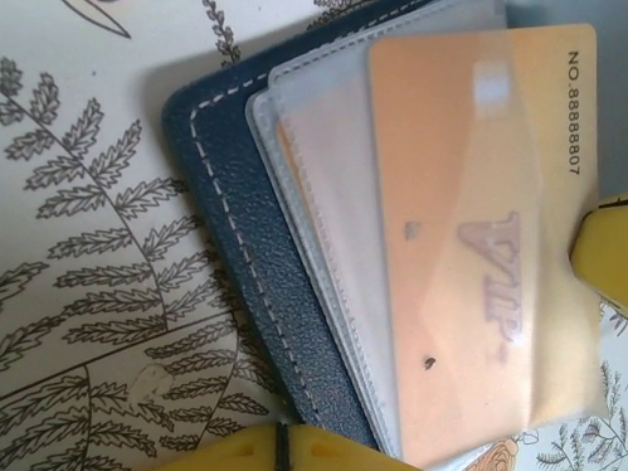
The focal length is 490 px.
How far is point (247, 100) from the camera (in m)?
0.072
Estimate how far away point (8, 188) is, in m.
0.061
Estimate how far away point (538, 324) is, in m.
0.113
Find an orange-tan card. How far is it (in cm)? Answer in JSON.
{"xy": [485, 115], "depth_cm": 9.5}
